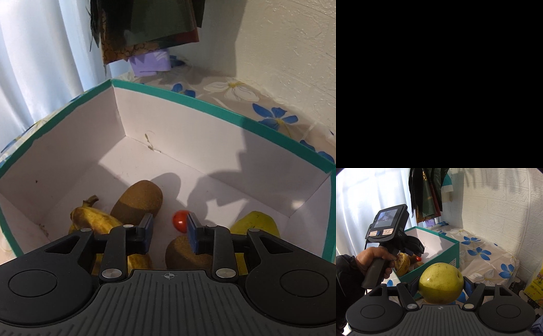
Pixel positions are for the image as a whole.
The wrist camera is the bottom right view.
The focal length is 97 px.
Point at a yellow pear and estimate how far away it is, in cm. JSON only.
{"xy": [441, 283], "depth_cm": 10.2}
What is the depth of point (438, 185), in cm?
37.4
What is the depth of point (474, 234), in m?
0.544
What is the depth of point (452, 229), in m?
0.647
